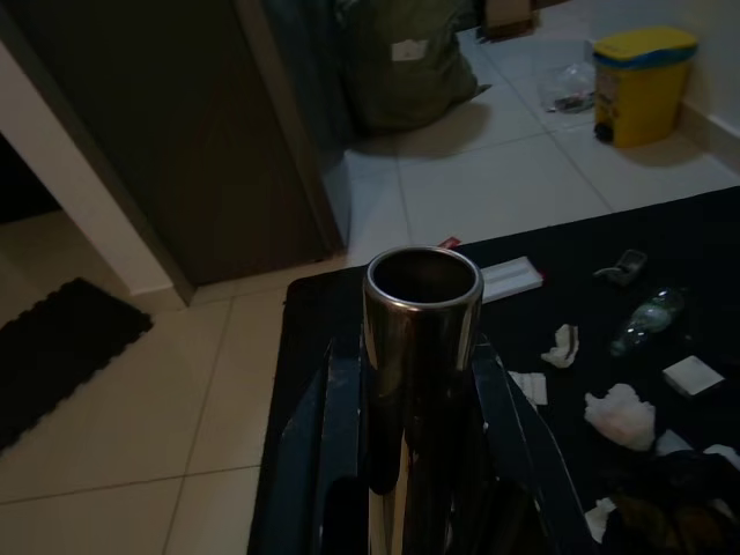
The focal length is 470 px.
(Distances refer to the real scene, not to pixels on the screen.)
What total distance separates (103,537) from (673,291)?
1058 millimetres

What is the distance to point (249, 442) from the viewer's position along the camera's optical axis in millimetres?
846

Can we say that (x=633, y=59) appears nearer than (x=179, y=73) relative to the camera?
No

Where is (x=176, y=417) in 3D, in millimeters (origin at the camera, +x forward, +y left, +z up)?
(920, 388, -280)

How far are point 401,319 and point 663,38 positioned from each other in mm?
1369

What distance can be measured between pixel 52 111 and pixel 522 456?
1.077m

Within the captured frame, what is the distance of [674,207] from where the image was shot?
39.62 inches

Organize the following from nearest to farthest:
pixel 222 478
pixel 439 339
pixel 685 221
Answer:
1. pixel 439 339
2. pixel 222 478
3. pixel 685 221

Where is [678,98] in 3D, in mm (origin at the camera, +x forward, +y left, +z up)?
(1163, -763, 444)

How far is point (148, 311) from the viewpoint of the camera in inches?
46.81

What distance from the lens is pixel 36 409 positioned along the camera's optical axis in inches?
39.68

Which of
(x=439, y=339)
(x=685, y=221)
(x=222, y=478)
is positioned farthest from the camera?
(x=685, y=221)

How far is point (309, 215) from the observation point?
1086 millimetres

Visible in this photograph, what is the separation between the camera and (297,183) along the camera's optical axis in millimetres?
1030

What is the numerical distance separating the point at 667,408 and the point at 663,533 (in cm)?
21.5

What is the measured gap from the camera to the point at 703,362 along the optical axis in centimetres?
72.0

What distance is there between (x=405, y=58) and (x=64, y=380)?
125.0 centimetres

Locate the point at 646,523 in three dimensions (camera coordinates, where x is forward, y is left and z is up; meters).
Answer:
(0.531, -0.313, -0.282)

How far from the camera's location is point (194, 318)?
3.727 ft

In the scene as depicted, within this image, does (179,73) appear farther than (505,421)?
Yes

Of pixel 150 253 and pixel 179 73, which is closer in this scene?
pixel 179 73

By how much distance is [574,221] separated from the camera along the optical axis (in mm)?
1057

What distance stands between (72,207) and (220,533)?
0.731m
